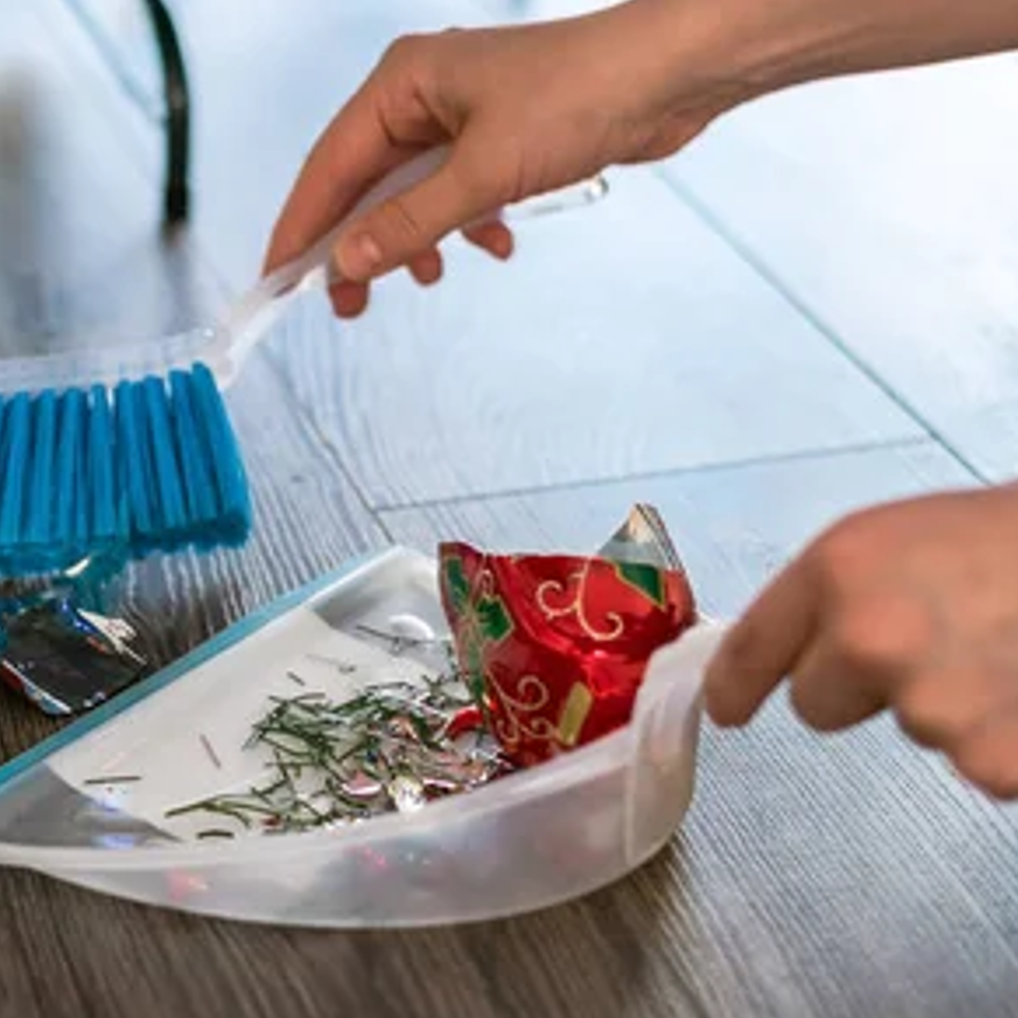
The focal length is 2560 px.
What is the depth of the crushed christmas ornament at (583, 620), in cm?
79.7
